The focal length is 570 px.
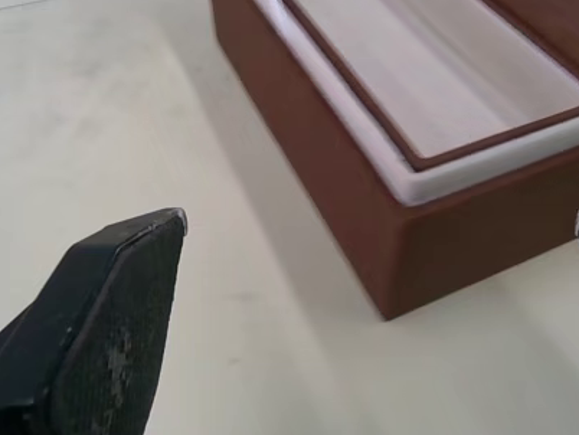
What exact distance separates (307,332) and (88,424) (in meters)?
0.112

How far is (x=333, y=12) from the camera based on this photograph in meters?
0.227

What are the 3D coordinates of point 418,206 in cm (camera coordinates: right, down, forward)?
(3.2, -0.3, 13.8)

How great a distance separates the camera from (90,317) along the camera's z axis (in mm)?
67

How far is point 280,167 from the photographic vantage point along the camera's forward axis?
8.61 inches

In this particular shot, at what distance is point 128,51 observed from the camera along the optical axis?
0.879ft

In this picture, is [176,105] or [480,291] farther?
[176,105]

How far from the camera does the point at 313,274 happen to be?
0.616 feet

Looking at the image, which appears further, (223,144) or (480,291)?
(223,144)

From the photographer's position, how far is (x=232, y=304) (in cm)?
18.2

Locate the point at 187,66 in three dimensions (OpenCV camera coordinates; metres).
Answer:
(-0.046, -0.069, 0.260)

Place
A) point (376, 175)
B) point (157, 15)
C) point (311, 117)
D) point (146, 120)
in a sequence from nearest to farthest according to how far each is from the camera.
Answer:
point (376, 175) < point (311, 117) < point (146, 120) < point (157, 15)

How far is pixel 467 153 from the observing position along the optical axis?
0.140 metres

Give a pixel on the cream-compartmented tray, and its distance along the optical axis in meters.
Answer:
(427, 43), 0.209 meters

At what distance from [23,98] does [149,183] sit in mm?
80

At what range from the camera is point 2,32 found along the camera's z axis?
0.281 m

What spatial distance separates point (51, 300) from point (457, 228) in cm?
10.7

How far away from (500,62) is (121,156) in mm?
144
